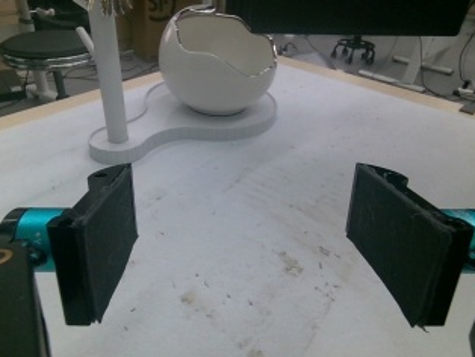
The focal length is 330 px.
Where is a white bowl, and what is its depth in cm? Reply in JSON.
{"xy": [217, 58], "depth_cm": 31.7}
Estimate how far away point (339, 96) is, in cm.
50.1
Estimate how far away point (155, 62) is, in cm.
252.6
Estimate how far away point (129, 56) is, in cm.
259.6
